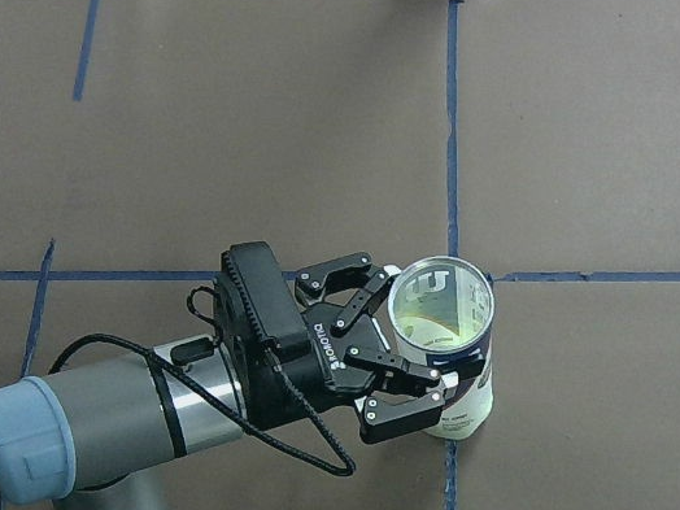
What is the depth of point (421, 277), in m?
0.692
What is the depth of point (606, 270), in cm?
90.0
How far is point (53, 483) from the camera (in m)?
0.555
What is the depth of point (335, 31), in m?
1.006
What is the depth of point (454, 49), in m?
0.993
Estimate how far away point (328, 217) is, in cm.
92.6
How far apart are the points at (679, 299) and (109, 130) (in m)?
0.615
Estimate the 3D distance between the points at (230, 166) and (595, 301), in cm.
40.1
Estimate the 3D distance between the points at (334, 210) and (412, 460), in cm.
27.9
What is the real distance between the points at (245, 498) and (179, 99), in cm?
45.1
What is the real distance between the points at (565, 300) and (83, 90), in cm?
56.5
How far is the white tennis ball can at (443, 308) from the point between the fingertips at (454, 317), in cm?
5.6
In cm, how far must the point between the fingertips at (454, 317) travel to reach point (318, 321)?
10.4
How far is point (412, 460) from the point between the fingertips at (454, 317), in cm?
19.2
